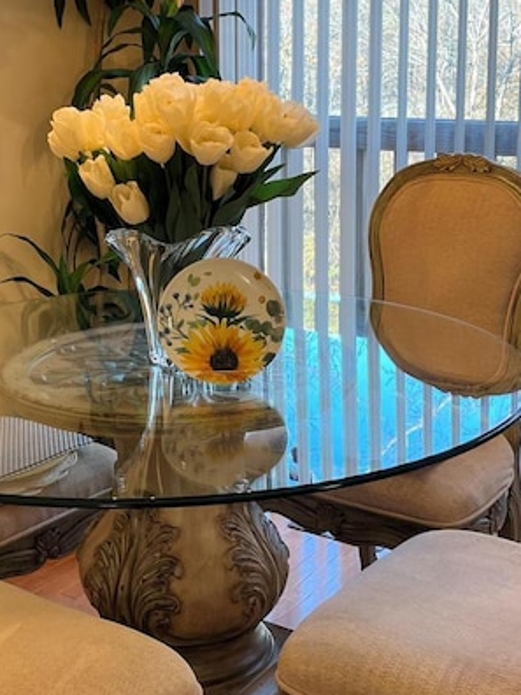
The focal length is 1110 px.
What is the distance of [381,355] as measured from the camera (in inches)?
86.6

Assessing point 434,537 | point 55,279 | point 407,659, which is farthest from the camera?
point 55,279

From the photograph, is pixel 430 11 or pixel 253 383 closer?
pixel 253 383

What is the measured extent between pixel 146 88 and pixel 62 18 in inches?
69.1

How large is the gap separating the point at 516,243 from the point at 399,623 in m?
1.10

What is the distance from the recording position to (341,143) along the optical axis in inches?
124

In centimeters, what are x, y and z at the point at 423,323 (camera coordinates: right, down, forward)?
(35, -5, 241)

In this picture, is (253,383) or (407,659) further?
(253,383)

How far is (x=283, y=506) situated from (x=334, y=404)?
0.53 m

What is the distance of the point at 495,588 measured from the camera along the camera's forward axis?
5.79ft

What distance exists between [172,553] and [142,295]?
47 cm

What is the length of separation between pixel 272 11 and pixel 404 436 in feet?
6.06

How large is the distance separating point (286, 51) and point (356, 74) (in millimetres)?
260

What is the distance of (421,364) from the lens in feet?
7.03

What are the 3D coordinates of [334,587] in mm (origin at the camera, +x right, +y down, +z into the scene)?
(186, 610, 2902)

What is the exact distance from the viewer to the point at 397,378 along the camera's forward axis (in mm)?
2061

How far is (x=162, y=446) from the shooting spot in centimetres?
171

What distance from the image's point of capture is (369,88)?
308cm

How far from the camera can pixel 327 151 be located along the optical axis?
3.22 metres

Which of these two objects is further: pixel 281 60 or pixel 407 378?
pixel 281 60

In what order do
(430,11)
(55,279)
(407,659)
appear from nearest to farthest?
(407,659) → (430,11) → (55,279)

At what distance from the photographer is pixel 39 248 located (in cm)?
344

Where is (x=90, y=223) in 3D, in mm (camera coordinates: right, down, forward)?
(-553, -402, 3562)
